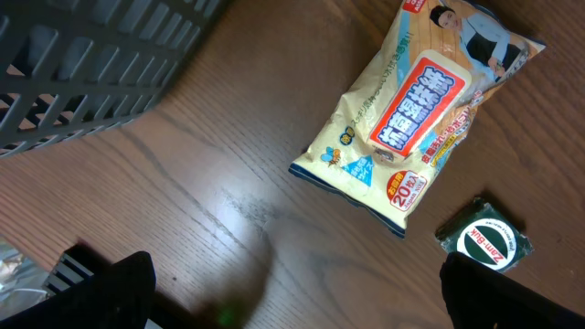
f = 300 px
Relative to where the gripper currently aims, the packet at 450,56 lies 128 millimeters right and 46 millimeters up.
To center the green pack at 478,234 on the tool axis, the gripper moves 184 millimeters right and 118 millimeters down.
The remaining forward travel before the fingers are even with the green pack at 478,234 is 163 millimeters.
